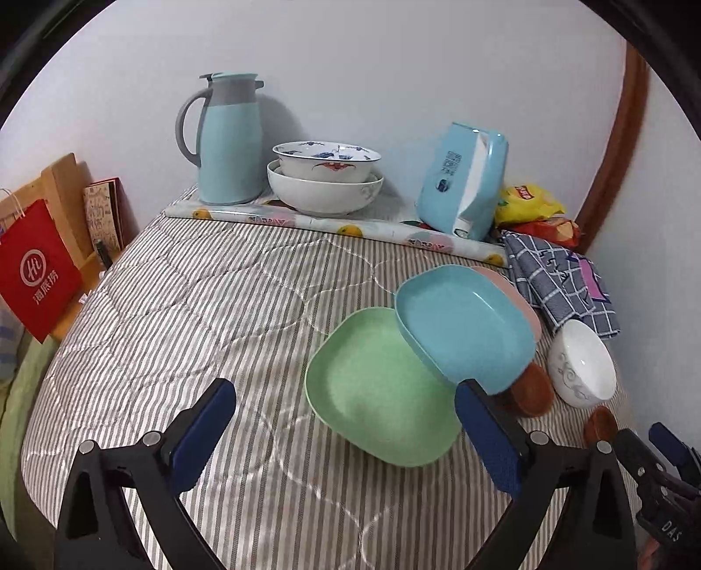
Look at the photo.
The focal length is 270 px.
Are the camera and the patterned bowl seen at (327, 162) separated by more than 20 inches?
No
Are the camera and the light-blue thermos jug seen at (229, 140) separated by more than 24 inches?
No
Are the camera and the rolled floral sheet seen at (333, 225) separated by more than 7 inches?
Yes
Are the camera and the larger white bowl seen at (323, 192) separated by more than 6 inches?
Yes
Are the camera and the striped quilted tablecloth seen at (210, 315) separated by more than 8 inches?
Yes
